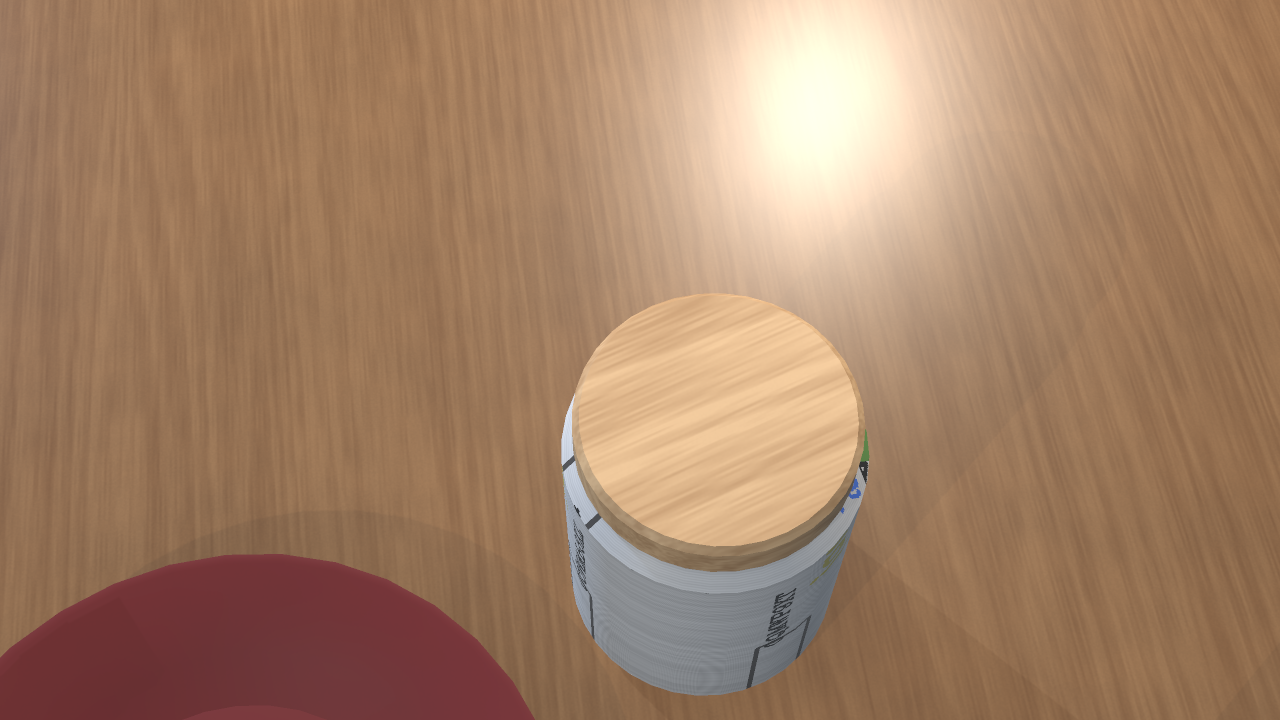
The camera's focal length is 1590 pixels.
**Question:** Depth reading at the jar near (711,490)? [millimetres]
**Answer:** Roughly 418 mm from the viewpoint.

**Question:** Depth reading at the point at (346,416)? [millimetres]
**Answer:** Roughly 560 mm from the viewpoint.

**Question:** Depth reading at the point at (1211,583)? [millimetres]
**Answer:** Roughly 532 mm from the viewpoint.

**Question:** Depth reading at the point at (768,45)? [millimetres]
**Answer:** Roughly 641 mm from the viewpoint.

**Question:** Depth reading at the point at (173,597)? [millimetres]
**Answer:** Roughly 507 mm from the viewpoint.

